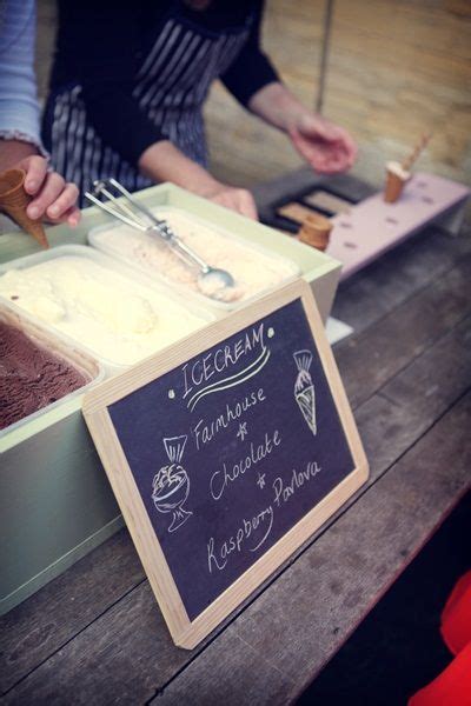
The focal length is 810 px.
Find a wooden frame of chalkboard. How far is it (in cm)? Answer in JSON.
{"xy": [200, 443], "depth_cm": 75.0}
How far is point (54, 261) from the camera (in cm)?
88.9
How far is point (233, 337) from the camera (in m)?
0.786
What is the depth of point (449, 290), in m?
1.238
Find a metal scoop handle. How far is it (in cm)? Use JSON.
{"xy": [141, 224], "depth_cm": 95.6}
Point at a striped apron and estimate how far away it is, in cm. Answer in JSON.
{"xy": [157, 99], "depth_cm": 124.2}
